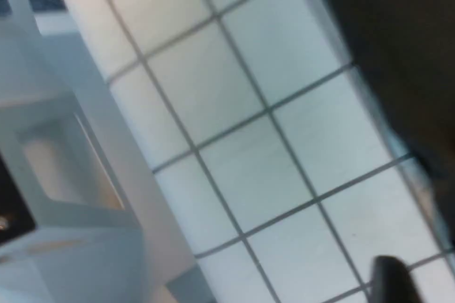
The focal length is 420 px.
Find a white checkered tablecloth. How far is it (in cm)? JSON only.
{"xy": [266, 178], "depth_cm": 20.6}
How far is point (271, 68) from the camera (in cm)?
19.9
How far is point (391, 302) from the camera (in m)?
0.088
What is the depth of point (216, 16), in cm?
19.9
